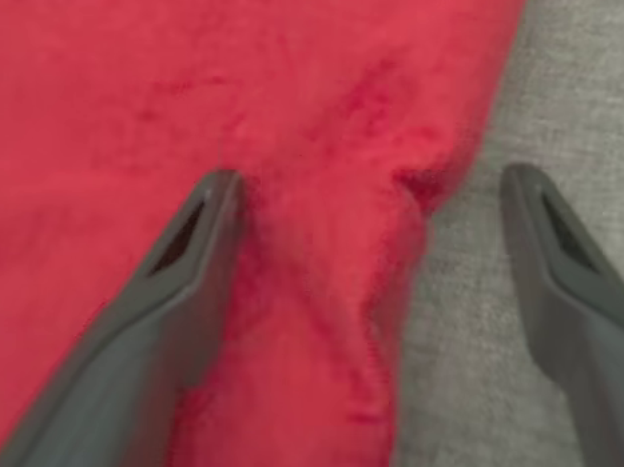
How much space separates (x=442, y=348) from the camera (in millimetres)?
100

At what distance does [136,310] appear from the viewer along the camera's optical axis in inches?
3.23

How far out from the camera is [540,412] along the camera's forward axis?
0.306 feet

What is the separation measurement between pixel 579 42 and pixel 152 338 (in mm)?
86

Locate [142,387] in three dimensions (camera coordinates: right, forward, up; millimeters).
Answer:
(-18, 76, -16)

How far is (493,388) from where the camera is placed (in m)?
0.096

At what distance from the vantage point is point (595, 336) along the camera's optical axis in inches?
3.03

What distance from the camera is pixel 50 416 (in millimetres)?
71

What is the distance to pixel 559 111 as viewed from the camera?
4.25 inches

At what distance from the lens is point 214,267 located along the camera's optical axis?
0.090 metres

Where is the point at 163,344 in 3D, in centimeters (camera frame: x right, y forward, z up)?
(-1.7, 8.1, -1.3)

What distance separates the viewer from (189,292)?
8.5 cm

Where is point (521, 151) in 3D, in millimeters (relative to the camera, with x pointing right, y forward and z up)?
(35, 108, 14)
